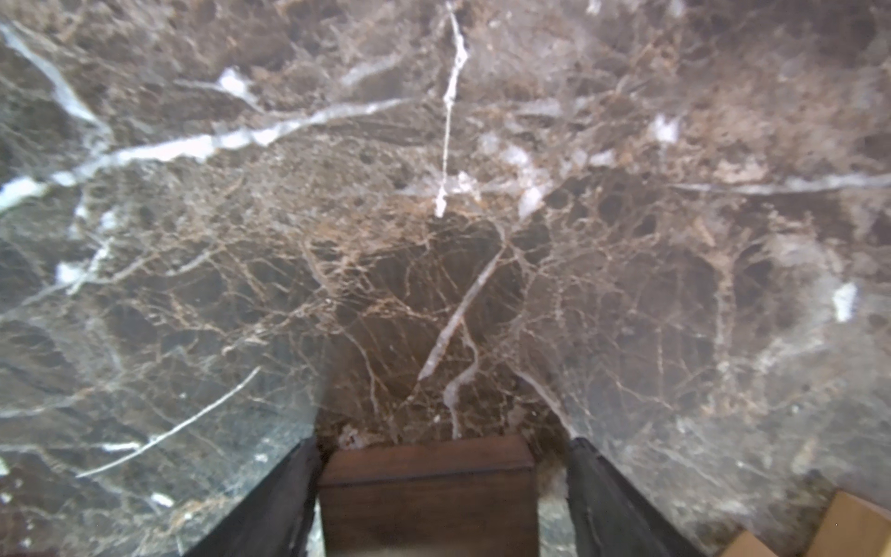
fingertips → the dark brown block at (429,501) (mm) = 13
